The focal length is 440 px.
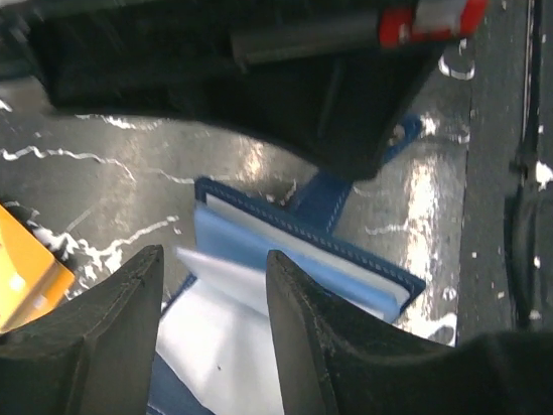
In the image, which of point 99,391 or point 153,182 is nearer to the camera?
point 99,391

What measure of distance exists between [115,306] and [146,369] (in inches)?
1.35

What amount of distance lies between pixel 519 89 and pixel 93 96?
0.245 m

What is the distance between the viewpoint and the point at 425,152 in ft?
0.832

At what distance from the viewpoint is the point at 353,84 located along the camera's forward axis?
12.4 centimetres

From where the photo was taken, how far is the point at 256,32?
8.3 cm

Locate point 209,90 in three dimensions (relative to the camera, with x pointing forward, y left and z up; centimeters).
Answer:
(11.2, 1.8, 3.1)

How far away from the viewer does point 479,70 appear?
26.3 cm

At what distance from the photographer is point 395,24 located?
8.6cm

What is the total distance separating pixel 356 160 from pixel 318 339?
0.295 feet

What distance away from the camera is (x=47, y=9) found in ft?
0.225

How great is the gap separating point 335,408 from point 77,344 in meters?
0.041

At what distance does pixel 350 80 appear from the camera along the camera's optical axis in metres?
0.123

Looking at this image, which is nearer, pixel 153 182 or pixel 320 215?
pixel 320 215

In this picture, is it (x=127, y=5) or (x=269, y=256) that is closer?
(x=127, y=5)

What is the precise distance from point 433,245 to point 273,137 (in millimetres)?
139

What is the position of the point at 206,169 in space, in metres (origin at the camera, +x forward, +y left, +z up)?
(0.261, 0.043, 0.023)

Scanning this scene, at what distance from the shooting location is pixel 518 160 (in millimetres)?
253

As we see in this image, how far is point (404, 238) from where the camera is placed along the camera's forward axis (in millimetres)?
245

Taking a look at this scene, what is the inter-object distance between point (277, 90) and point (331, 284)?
0.084 m

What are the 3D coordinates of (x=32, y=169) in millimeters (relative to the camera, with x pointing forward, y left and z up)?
(270, 162, 25)

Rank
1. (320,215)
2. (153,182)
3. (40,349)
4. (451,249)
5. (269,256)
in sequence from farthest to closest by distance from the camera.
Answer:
(153,182)
(451,249)
(320,215)
(269,256)
(40,349)

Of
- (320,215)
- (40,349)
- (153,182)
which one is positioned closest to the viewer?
(40,349)
